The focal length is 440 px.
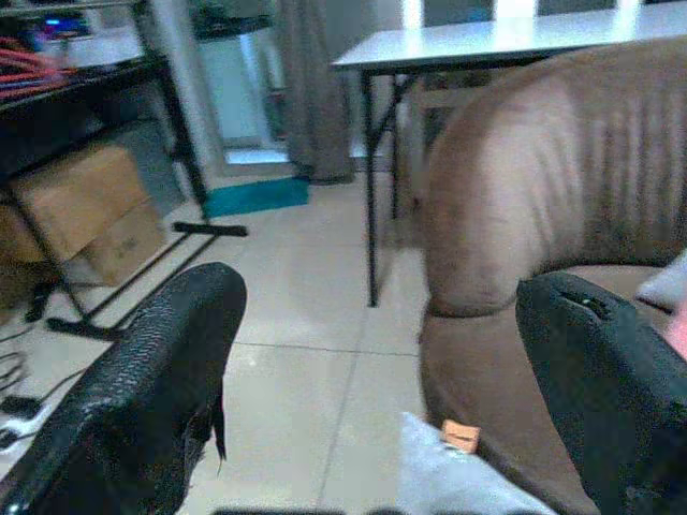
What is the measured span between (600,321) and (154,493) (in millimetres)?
78

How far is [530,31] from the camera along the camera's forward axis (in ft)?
3.56

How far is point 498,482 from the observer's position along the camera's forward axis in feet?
1.70

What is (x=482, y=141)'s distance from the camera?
68.0 cm

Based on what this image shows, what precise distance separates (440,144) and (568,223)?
0.883 feet

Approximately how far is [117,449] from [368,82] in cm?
102.1

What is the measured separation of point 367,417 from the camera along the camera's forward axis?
1.02 m

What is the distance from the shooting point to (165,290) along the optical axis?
0.09 m

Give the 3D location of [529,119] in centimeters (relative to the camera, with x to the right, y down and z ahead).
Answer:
(29.3, -22.5, 71.5)

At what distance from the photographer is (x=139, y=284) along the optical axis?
155.5cm

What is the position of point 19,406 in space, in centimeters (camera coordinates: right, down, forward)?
(-80.5, 36.3, 106.4)

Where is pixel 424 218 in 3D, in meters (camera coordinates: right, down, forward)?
(0.115, -0.060, 0.679)

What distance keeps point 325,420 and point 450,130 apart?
27.43 inches

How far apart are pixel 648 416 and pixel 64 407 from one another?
0.08 metres

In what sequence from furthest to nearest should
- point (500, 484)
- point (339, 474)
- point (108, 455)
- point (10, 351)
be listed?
point (10, 351) → point (339, 474) → point (500, 484) → point (108, 455)

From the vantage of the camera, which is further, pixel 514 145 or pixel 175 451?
pixel 514 145

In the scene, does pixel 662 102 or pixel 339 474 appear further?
pixel 339 474

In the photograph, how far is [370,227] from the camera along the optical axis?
3.823ft

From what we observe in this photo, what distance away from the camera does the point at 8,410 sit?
1062mm

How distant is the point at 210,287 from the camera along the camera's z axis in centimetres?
8.9

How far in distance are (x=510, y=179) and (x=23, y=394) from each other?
1339mm

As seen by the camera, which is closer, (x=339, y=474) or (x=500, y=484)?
(x=500, y=484)

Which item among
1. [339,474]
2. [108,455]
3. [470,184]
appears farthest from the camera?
[339,474]
